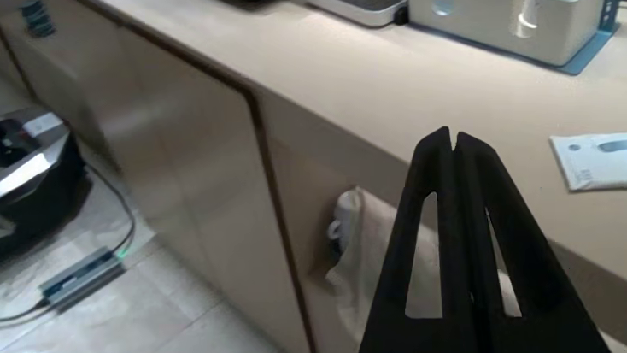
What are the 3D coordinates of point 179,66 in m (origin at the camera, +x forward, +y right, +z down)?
(0.996, -0.223, -0.188)

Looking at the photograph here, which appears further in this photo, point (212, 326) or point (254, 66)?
point (212, 326)

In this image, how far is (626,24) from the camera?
84.2 centimetres

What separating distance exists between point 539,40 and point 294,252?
61.2 cm

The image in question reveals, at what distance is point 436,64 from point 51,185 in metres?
1.535

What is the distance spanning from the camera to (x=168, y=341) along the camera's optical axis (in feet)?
5.138

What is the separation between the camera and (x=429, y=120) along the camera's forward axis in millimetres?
698

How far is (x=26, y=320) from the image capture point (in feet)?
5.637

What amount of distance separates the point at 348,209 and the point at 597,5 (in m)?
0.567

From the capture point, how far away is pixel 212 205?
4.174 ft

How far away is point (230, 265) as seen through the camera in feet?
4.707

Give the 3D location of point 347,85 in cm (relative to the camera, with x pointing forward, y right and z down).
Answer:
(79.4, 5.0, -13.0)

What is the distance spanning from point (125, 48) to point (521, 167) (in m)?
0.833

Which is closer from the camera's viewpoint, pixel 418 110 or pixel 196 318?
pixel 418 110

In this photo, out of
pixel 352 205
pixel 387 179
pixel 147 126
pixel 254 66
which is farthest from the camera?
pixel 147 126

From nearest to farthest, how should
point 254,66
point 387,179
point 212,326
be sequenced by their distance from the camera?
1. point 387,179
2. point 254,66
3. point 212,326

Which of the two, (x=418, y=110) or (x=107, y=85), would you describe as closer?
(x=418, y=110)

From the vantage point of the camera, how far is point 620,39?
31.75 inches

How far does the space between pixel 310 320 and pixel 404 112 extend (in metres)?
0.674

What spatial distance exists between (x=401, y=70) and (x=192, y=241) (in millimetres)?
956

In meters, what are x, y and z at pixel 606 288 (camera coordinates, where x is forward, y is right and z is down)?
(0.501, 0.283, 0.110)

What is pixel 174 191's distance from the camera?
4.709ft

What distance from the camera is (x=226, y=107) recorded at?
93.4cm
